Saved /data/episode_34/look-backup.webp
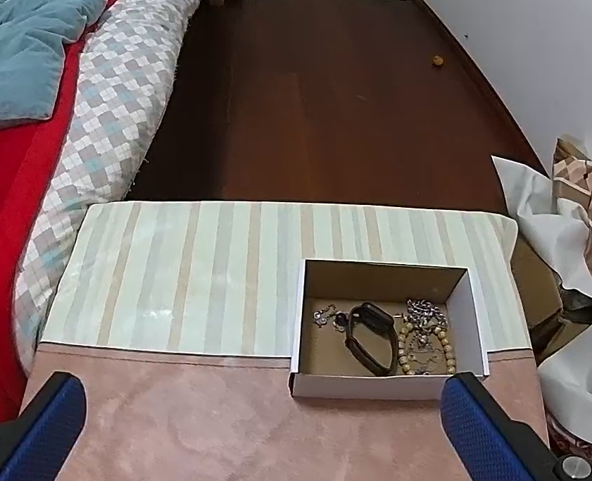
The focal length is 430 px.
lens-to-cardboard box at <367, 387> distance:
373 mm
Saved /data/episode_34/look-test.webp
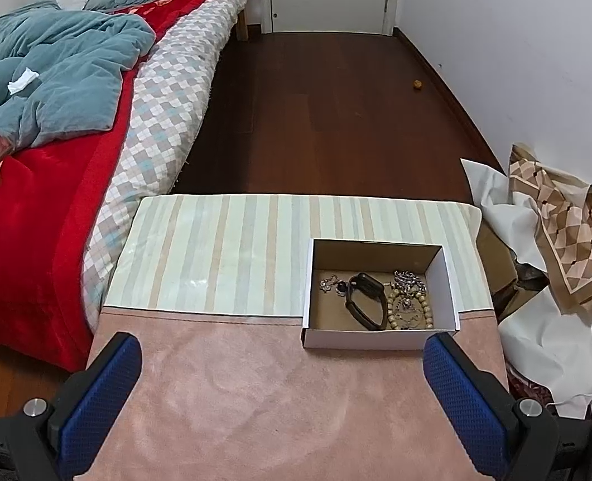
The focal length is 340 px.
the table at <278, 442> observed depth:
344 mm
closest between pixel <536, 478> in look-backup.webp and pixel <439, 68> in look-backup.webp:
Pixel <536, 478> in look-backup.webp
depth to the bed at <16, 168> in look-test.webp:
532 mm
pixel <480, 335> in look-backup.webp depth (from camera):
379 mm
